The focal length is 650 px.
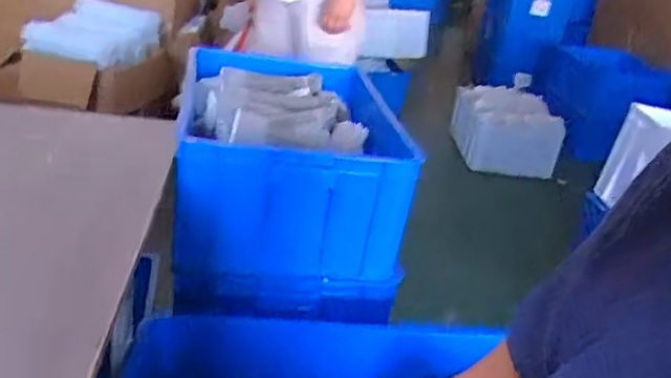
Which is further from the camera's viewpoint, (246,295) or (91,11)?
(91,11)

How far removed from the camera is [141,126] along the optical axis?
1.135m

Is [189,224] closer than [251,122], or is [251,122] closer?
[189,224]

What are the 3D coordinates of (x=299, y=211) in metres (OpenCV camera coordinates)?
(-0.059, 0.037, 1.059)

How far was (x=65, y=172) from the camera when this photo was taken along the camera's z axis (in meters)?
1.145

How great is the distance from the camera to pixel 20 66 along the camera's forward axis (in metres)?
2.431

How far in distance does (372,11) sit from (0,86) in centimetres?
156.7

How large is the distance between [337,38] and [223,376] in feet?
3.707

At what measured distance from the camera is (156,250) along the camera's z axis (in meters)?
1.031

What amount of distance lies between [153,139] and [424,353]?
60.0 centimetres

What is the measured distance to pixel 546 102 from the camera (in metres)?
2.708

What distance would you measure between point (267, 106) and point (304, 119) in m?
0.080

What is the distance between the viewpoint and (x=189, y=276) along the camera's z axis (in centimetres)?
106.8

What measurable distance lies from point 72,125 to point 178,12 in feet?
5.209

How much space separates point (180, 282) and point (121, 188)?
25.0cm

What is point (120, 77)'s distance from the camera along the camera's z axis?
264.0 cm

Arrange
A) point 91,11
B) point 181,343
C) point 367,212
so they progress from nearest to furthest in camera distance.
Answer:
point 181,343, point 367,212, point 91,11

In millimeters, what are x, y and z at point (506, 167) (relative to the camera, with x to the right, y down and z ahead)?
(731, -92, 2760)

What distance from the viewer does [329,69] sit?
1.470m

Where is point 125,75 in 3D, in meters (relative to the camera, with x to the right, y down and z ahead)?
(-0.849, -0.459, 2.611)

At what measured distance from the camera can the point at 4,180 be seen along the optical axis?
3.823ft

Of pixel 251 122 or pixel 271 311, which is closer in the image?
pixel 271 311

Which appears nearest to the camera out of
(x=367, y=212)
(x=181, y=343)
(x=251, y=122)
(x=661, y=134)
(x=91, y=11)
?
(x=181, y=343)
